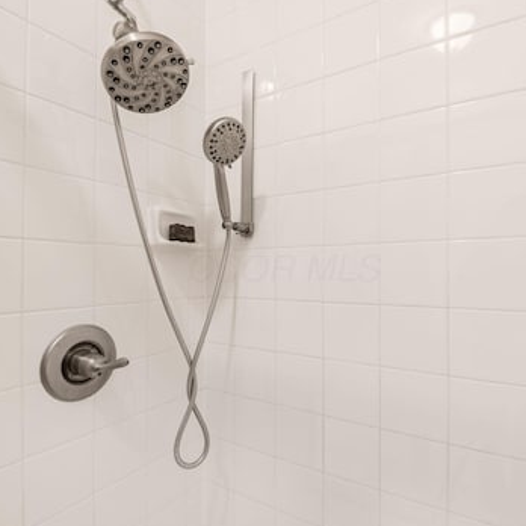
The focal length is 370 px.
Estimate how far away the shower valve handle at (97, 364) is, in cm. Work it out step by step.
Edge pixels: (64, 377), (127, 358)
Physical span ≈ 13.3 cm
Apparent span = √((127 - 64)² + (377 - 358)²) = 66 px
Depth = focal length × physical span / apparent span = 370 × 13.3 / 66 = 74.6 cm
